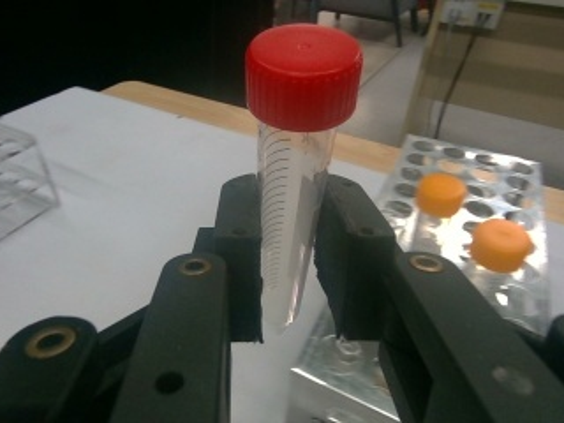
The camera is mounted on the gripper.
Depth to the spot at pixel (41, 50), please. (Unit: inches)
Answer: Around 31.4 inches
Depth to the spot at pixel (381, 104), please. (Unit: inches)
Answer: Around 89.2 inches
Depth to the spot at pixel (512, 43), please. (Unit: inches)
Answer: Around 48.0 inches
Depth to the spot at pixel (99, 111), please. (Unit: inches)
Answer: Around 19.8 inches
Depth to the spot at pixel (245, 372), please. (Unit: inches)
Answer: Around 9.3 inches
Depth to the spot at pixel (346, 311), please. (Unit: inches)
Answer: Around 3.2 inches
